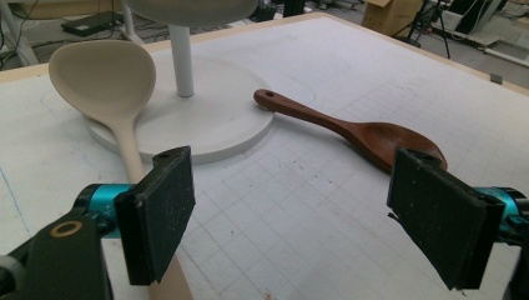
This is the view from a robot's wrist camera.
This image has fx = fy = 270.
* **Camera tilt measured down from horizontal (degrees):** 42
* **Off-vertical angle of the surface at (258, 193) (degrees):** 90
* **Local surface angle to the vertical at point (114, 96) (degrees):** 48
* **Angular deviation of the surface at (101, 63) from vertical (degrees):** 21
